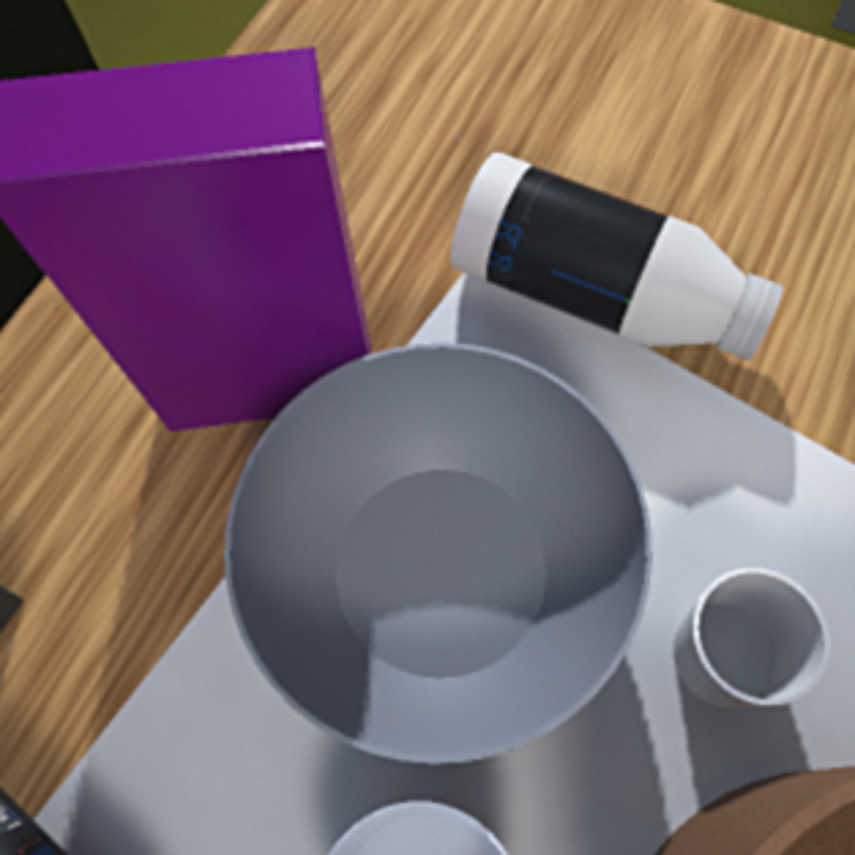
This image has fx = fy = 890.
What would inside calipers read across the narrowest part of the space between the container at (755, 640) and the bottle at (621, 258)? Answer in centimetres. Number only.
8.5
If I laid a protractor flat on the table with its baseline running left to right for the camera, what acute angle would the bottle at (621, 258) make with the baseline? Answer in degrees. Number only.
26
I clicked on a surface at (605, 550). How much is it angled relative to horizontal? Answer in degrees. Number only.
57
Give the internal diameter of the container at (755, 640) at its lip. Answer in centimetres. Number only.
3.7
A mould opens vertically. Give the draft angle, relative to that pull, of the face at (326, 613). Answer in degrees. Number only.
53
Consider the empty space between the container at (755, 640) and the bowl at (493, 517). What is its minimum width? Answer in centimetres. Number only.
1.6
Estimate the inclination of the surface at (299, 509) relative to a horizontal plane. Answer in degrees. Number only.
50
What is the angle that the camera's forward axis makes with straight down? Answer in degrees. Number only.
22
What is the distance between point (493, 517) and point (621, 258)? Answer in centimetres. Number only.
10.4
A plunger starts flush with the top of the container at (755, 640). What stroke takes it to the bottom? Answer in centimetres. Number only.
3.7
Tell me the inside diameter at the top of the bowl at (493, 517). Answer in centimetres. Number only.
12.7
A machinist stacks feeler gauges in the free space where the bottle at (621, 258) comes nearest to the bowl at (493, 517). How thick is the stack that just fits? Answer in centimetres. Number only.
4.4
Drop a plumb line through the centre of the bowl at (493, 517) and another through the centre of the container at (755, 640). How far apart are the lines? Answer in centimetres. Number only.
10.1
